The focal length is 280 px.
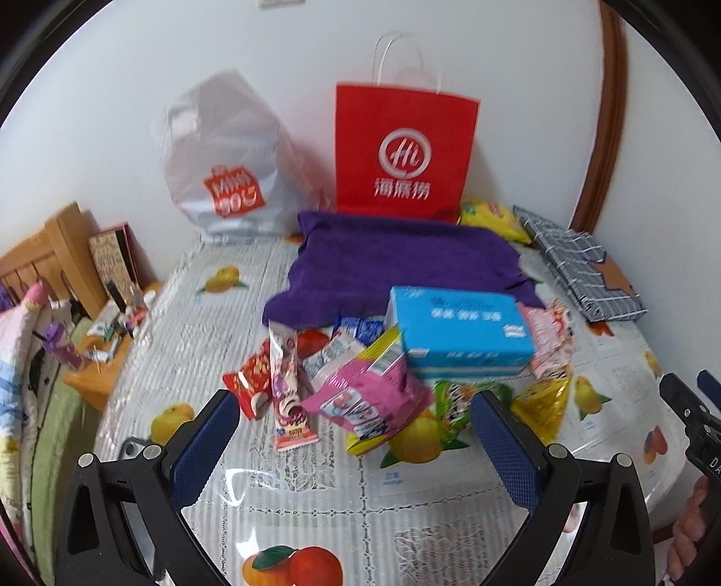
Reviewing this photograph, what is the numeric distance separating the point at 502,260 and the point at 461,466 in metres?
0.336

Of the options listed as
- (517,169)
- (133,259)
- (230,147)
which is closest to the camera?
(230,147)

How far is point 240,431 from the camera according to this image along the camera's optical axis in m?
0.230

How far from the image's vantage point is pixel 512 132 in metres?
0.450

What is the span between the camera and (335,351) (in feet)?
0.918

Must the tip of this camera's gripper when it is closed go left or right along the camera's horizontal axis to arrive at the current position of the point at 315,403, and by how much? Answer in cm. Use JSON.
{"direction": "left", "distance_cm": 3.1}

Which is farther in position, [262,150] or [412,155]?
[412,155]

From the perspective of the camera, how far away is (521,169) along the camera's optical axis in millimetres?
512

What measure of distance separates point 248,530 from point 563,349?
1.344ft

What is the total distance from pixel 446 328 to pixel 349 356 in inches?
3.93

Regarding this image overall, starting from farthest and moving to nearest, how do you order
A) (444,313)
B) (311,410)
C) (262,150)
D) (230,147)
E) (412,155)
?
1. (412,155)
2. (262,150)
3. (230,147)
4. (444,313)
5. (311,410)

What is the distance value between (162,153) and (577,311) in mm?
729

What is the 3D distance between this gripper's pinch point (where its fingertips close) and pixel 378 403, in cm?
8.2

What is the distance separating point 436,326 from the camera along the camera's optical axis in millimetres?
257

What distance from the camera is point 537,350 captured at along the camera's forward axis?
26.8 centimetres

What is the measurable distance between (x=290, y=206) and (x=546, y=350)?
426mm

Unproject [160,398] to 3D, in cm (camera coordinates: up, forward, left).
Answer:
(-9.6, 24.2, 21.8)

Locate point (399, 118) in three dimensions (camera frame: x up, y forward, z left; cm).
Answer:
(30.0, 34.6, -6.8)

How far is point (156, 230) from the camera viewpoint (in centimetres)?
56.4

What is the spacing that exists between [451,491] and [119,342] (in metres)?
0.722

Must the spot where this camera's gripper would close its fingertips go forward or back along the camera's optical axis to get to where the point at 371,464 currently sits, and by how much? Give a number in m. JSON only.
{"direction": "forward", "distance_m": 0.082}

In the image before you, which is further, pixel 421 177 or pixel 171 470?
pixel 421 177

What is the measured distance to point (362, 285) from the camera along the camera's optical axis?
1.239 feet

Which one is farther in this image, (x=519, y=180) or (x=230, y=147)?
(x=519, y=180)

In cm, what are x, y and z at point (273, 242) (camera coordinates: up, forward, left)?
(12.3, 45.8, 14.4)

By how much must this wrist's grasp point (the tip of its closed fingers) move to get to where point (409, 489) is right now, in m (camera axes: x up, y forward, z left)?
(-0.113, 0.065, -0.046)

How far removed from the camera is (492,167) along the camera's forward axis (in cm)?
51.4
